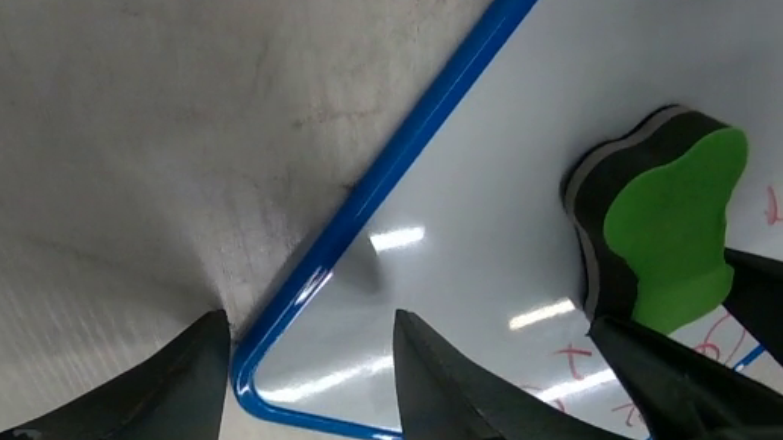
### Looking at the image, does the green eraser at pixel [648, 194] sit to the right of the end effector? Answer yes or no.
yes

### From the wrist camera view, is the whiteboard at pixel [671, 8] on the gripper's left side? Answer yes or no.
no

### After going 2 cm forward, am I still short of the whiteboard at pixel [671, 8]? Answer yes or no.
yes

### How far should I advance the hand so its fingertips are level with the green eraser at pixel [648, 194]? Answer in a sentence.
Measured along the approach axis, the fingertips are short of the green eraser at pixel [648, 194] by 19 mm.

